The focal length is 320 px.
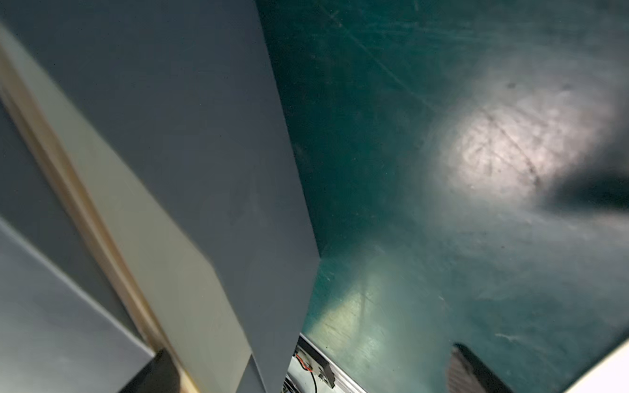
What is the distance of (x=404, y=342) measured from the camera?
8.53 inches

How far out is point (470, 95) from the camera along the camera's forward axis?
91mm

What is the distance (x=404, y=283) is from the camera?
174 mm

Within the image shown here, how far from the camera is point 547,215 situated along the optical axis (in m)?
0.10

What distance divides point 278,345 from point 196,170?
0.10m

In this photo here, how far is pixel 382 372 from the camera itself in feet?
0.96

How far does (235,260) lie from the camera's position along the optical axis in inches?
4.86

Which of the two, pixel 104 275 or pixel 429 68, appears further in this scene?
pixel 429 68

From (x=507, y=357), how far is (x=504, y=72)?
124mm

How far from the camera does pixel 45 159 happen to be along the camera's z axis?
64 mm

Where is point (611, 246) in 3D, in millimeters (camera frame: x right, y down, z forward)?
(80, 13, 89)

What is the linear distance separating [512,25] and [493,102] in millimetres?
18

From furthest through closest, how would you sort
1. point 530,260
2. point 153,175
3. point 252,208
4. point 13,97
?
1. point 252,208
2. point 530,260
3. point 153,175
4. point 13,97

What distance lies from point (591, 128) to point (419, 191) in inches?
2.25

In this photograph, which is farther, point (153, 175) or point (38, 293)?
point (153, 175)

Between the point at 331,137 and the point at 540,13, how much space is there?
86mm

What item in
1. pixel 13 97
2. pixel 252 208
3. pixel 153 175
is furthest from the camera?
pixel 252 208

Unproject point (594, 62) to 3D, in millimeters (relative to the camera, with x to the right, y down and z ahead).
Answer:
(59, -27, 69)

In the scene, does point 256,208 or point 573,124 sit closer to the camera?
point 573,124

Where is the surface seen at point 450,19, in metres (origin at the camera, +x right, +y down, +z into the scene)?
(0.035, -0.043, 0.083)

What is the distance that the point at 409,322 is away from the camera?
19.7 cm

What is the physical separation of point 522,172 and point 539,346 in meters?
0.08

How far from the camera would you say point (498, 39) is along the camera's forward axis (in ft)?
0.26
